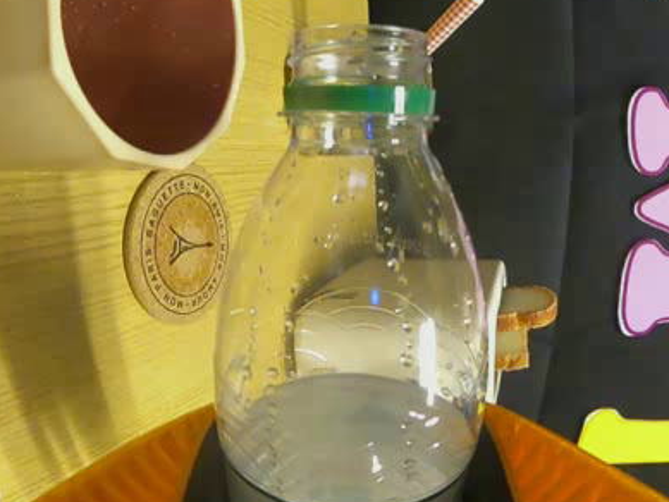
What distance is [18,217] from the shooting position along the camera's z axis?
0.646 ft

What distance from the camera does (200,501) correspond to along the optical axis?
0.334ft

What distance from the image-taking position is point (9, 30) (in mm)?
95

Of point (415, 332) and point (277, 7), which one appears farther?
point (277, 7)

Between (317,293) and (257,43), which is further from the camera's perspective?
(257,43)

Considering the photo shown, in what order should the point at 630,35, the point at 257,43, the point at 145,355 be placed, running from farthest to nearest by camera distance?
the point at 630,35 > the point at 257,43 > the point at 145,355

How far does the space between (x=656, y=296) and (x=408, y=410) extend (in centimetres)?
66.4

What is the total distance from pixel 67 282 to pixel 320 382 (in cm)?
16.2

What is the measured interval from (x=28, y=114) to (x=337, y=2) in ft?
1.63

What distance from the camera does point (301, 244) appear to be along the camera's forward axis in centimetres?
10.4

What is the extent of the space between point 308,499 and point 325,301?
0.05 metres

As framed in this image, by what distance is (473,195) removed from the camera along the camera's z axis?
68.4 cm

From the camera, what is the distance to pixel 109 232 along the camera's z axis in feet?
0.81

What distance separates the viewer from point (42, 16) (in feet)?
0.30

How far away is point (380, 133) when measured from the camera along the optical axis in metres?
0.10

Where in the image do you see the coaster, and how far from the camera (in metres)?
(177, 241), 0.290 metres

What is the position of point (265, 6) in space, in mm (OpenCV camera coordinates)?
(-54, -210, 386)

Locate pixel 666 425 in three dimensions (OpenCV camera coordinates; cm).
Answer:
(47.1, 31.0, 68.2)

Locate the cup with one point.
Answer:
(81, 33)
